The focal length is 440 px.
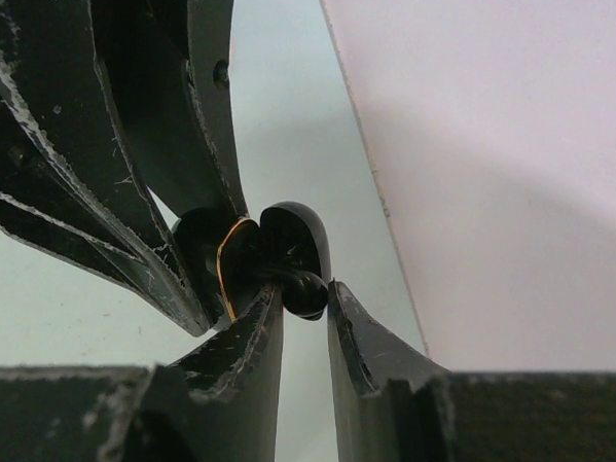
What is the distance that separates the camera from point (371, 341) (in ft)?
0.298

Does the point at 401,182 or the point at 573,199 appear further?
the point at 401,182

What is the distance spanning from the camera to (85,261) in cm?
15.2

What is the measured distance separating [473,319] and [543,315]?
4.45 inches

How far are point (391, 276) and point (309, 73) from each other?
0.361 meters

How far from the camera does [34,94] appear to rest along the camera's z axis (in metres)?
0.087

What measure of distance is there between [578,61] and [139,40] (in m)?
0.584

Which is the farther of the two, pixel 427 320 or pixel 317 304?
pixel 427 320

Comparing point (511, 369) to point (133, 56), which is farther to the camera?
point (511, 369)

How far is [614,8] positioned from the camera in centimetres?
50.3

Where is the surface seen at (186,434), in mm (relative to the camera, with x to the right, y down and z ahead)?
(-11, 18, 39)

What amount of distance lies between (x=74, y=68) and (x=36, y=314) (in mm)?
366

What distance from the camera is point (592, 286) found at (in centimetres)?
61.7

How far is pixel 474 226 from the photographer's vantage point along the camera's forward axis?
698 millimetres

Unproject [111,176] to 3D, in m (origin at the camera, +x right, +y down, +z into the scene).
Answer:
(-0.050, -0.014, 0.113)

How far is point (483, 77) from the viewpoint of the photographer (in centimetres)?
61.7

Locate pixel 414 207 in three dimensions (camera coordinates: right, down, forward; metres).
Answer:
(0.181, -0.040, 0.753)

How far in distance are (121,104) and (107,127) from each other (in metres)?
0.048

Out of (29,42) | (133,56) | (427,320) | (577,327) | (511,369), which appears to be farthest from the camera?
(427,320)

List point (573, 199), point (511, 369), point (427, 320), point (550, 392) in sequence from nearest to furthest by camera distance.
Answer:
point (550, 392)
point (573, 199)
point (511, 369)
point (427, 320)

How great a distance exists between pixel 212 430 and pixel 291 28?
0.686 meters

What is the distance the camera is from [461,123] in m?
0.656

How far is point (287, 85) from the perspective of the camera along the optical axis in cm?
63.7
